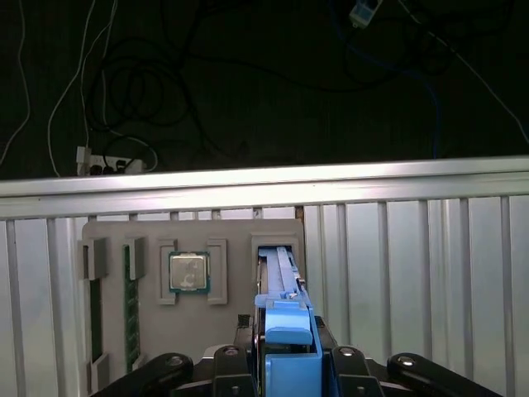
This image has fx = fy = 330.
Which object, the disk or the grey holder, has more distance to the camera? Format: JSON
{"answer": "grey holder"}
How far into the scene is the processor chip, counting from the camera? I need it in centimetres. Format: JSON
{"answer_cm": 29.5}
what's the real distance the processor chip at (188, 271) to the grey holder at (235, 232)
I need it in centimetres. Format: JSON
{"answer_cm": 5.5}
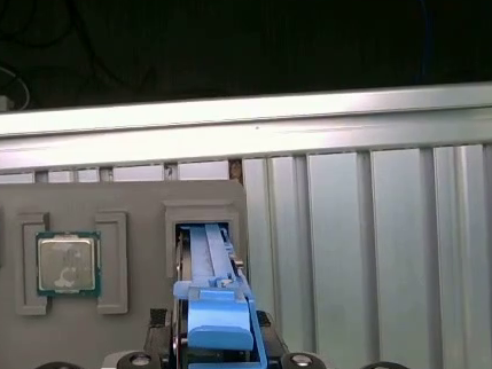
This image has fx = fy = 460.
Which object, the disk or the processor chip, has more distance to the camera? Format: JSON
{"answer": "processor chip"}
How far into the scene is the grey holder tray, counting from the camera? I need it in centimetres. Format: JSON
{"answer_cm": 27.6}
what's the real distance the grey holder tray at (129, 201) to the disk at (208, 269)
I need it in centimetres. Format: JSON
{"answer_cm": 11.2}
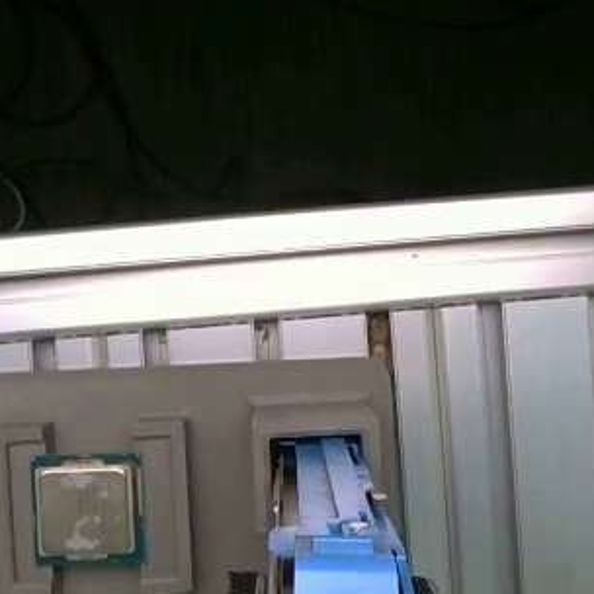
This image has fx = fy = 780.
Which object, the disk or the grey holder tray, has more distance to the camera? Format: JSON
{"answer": "grey holder tray"}
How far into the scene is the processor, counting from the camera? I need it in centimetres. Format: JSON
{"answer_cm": 25.8}
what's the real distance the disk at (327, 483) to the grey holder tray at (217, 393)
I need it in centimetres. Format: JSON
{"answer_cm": 9.0}
